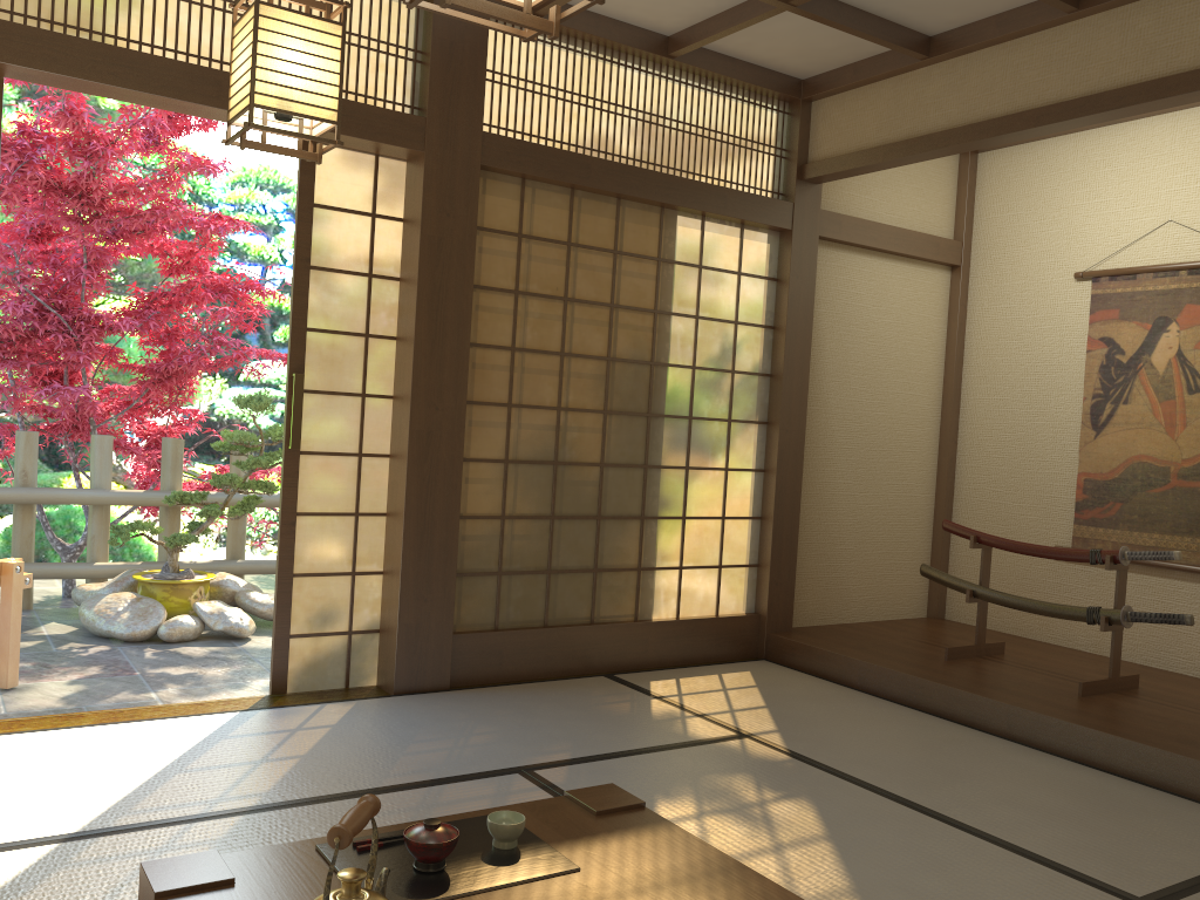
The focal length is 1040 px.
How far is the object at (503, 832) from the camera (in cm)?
199.7
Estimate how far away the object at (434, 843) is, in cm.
187.7
